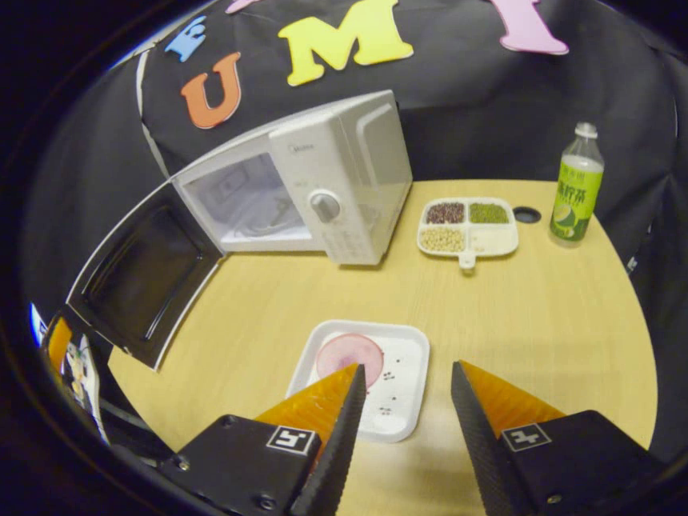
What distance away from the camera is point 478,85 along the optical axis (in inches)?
15.71

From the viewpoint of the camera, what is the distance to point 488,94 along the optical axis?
1.334ft

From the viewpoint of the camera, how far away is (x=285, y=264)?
0.480m

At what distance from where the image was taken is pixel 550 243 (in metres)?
0.287

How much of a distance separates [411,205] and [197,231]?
0.472m

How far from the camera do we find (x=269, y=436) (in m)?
0.065

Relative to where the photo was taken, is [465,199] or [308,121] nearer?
[308,121]

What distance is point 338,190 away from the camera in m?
0.290

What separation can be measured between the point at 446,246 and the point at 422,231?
0.059 meters

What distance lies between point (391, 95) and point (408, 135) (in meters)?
0.191

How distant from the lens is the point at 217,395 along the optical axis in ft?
0.999

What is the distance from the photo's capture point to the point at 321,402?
99mm

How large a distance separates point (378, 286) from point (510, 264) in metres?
0.189

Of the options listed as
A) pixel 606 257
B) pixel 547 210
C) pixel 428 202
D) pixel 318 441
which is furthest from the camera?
pixel 428 202

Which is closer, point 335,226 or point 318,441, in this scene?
point 318,441

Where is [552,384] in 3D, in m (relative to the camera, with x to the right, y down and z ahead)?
(0.197, 0.144, 0.158)

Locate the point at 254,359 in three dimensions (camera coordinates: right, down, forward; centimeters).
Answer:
(-13.9, 16.4, 33.4)
